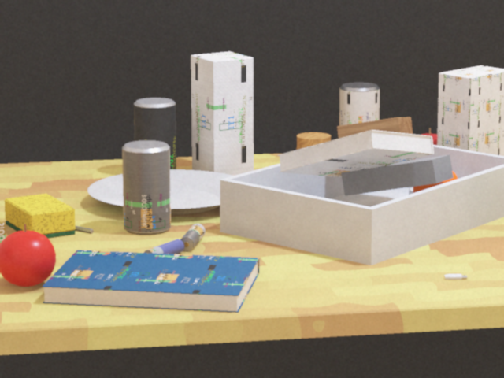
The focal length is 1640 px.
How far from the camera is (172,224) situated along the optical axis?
233.4 centimetres

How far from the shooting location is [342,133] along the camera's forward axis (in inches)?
94.99

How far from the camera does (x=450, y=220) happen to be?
2261 mm

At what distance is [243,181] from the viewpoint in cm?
230.0

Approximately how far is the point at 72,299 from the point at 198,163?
2.220 ft

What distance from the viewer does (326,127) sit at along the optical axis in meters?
2.903

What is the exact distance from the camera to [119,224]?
2.334m

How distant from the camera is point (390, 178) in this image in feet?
7.602

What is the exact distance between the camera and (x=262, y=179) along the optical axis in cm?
233.2

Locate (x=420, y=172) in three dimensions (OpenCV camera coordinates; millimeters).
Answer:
(236, -23, 2293)

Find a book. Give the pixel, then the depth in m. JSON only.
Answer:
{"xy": [153, 281], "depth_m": 1.987}

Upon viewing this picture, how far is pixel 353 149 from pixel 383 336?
0.875m

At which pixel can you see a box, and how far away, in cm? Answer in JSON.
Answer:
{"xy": [472, 109], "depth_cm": 247.4}

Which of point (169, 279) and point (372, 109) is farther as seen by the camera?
point (372, 109)

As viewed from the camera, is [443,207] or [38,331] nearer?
[38,331]

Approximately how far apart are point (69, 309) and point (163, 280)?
121mm

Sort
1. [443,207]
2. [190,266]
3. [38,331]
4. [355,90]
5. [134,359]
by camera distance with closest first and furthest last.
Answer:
1. [38,331]
2. [190,266]
3. [443,207]
4. [355,90]
5. [134,359]

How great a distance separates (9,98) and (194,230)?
0.700 metres

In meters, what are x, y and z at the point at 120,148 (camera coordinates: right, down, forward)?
(-0.229, -0.070, 2.850)
